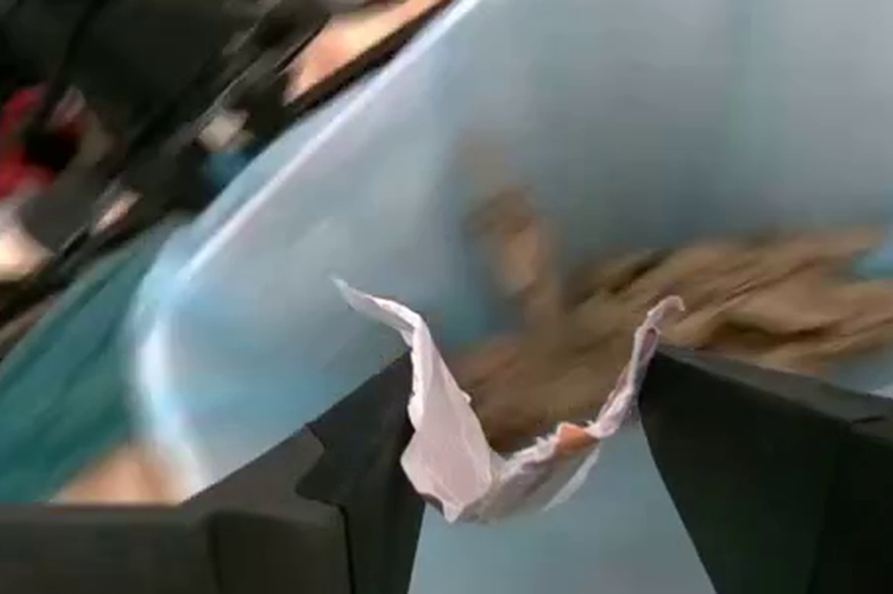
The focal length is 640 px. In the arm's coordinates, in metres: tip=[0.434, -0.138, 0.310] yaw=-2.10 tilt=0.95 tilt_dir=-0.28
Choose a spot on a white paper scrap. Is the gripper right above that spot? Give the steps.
White paper scrap: at (445, 431)
Where the gripper would land: (670, 568)
Error right in the picture ≈ -0.010 m
Error up in the picture ≈ -0.015 m (as if seen from straight overhead; perspective puts the point's pixel above the landing spot)
Picture right, in the arm's axes = (cos(yaw), sin(yaw)) = (cos(-2.10), sin(-2.10)) = (-0.505, -0.863)
Picture up, in the arm's axes = (-sin(yaw), cos(yaw)) = (0.863, -0.505)
Move = error right · picture right + error up · picture up = -0.010 · (-0.505, -0.863) + (-0.015) · (0.863, -0.505) = (-0.008, 0.016) m
New position = tip + move = (0.434, -0.138) + (-0.008, 0.016) = (0.426, -0.122) m
Distance to move = √((-0.008)² + 0.016²) = 0.018 m
Lined up (within 0.02 m)? 0.018 < 0.02, so yes
